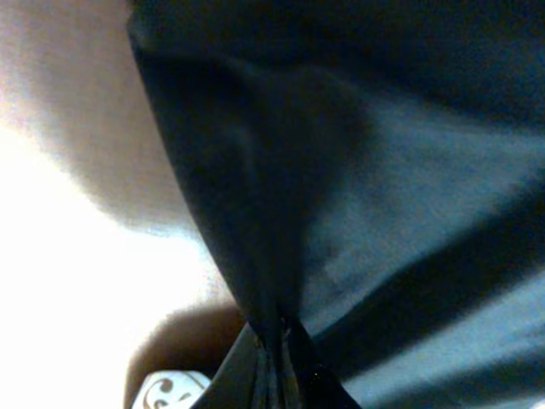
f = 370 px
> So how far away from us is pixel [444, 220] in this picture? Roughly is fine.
About 95 mm
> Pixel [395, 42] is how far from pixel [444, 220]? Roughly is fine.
About 50 mm
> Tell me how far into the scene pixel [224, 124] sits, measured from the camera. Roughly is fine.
About 71 mm
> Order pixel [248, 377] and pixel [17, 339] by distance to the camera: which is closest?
Pixel [248, 377]
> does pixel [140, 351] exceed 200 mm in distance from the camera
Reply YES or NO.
NO
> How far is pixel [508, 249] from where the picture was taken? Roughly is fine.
About 100 mm
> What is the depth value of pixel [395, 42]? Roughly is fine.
About 65 mm
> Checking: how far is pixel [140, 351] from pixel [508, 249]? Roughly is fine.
About 110 mm
